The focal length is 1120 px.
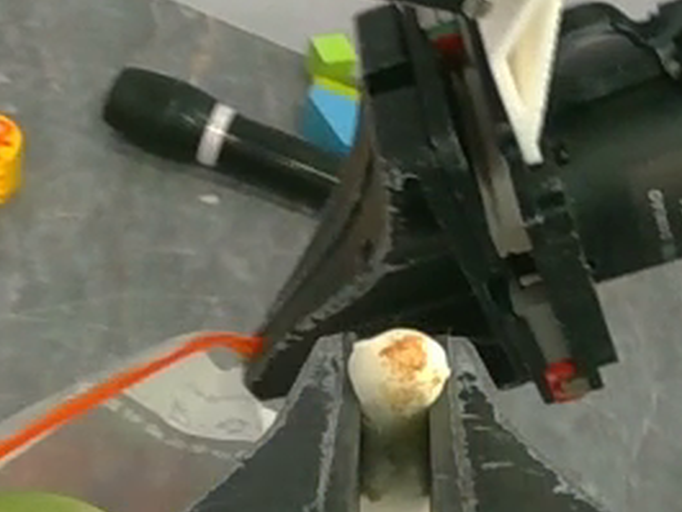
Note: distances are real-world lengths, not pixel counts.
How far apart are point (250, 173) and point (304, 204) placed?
0.037 m

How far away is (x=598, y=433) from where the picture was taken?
0.618 meters

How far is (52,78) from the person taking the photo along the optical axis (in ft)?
2.261

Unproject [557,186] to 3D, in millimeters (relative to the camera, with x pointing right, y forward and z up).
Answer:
(43, 216, 14)

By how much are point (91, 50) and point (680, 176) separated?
1.779 ft

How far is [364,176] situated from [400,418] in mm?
153

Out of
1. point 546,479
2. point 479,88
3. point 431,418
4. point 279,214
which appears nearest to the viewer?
point 546,479

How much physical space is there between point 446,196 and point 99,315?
15.68 inches

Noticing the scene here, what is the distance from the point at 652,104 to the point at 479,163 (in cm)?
4.3

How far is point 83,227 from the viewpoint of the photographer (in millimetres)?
628

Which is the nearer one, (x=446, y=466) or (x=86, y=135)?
(x=446, y=466)

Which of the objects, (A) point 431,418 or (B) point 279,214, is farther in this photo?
(B) point 279,214

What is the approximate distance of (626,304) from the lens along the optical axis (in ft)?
2.240

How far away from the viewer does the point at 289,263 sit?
0.644 metres

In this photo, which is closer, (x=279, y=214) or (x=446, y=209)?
(x=446, y=209)

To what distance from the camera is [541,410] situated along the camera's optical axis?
0.620 meters

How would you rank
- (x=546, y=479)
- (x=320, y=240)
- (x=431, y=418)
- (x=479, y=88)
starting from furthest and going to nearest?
(x=320, y=240) > (x=479, y=88) > (x=431, y=418) > (x=546, y=479)

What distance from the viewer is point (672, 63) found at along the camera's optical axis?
0.235 m

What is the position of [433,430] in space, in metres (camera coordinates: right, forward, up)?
(0.010, 0.114, -0.018)

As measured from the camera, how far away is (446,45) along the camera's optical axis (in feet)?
0.758

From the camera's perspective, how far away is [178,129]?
25.41 inches

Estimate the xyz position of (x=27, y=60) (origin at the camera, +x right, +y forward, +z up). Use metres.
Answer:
(-0.192, 0.694, 0.121)

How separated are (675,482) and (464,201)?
435 mm
